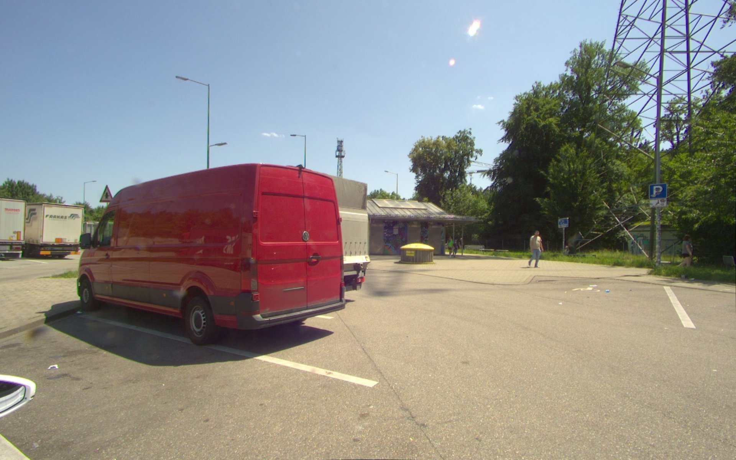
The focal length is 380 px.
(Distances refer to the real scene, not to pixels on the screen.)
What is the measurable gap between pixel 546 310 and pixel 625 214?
133ft

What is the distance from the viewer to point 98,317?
24.4ft

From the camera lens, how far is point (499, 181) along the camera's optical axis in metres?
55.2

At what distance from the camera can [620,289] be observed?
11.5 m

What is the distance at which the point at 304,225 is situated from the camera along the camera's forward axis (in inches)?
217

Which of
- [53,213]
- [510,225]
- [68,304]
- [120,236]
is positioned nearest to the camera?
[120,236]

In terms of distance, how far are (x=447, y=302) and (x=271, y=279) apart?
5314 millimetres

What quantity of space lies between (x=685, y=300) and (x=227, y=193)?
1105 centimetres

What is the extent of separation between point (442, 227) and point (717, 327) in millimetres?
24136

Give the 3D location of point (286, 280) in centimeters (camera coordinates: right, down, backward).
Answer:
(-114, 57, -521)

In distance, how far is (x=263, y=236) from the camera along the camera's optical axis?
499 centimetres

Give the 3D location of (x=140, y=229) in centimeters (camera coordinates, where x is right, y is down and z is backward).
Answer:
(-405, -13, -668)

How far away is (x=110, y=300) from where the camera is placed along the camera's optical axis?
733cm

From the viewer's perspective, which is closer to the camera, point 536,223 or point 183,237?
point 183,237

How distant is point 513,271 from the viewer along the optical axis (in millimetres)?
17425

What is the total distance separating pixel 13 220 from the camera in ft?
82.1

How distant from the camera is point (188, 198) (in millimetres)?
5848

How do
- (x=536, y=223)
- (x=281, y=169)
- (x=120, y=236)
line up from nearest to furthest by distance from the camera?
(x=281, y=169)
(x=120, y=236)
(x=536, y=223)

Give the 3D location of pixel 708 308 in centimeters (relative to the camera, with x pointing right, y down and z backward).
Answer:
(757, 152, -837)

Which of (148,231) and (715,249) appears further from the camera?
(715,249)

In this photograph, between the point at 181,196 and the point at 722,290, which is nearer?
the point at 181,196

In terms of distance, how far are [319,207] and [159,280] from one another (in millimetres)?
2898

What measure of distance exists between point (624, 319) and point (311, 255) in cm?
600
